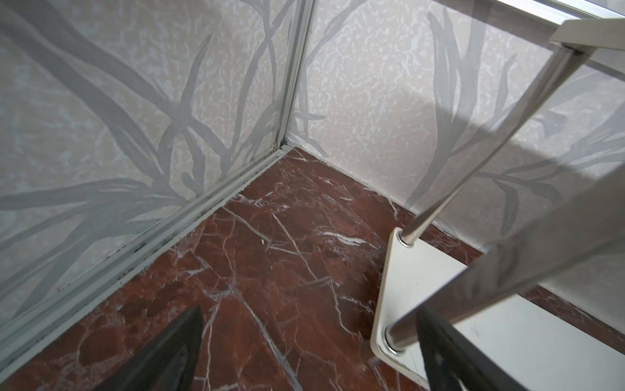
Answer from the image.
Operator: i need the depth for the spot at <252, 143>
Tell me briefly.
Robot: The range from the camera to the spot at <252, 143> is 55.1 centimeters.
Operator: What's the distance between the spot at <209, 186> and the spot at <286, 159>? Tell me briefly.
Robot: Taking depth into account, the spot at <209, 186> and the spot at <286, 159> are 18.5 centimeters apart.
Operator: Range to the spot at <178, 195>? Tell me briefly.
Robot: The z-distance from the camera to the spot at <178, 195> is 40.4 centimeters.
